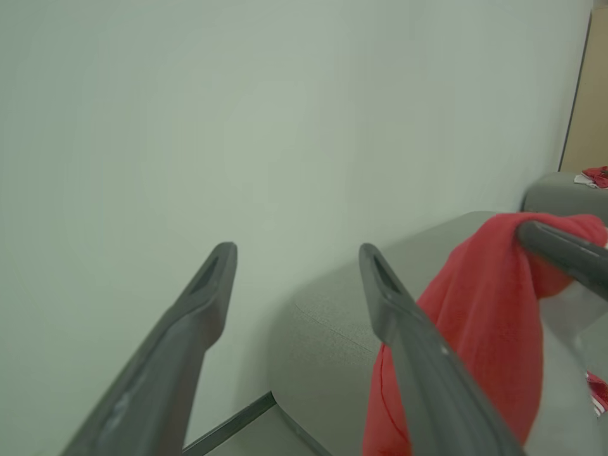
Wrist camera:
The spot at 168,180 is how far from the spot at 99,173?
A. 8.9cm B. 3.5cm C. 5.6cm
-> A
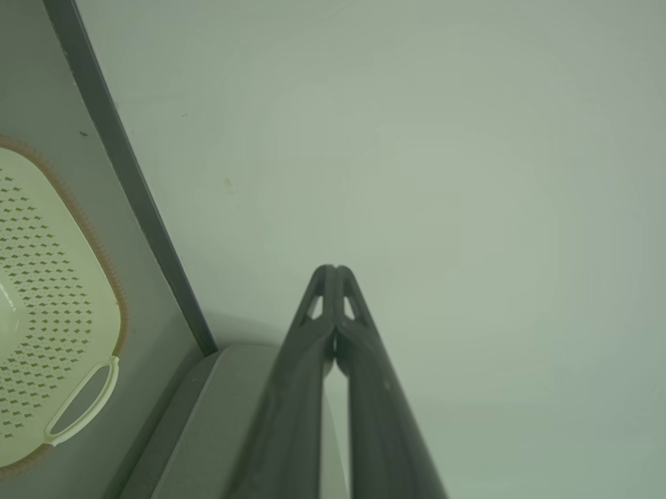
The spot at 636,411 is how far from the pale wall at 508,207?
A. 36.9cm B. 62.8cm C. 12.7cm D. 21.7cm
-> A
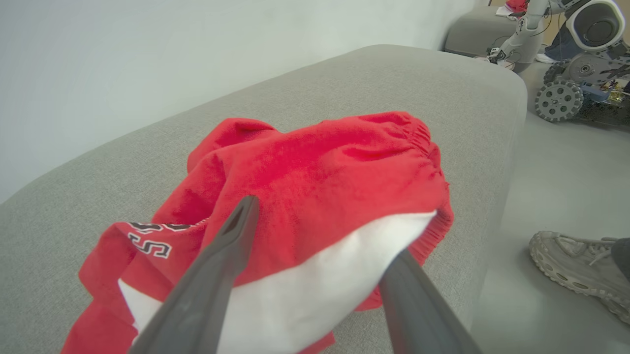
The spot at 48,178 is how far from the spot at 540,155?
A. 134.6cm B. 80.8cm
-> A
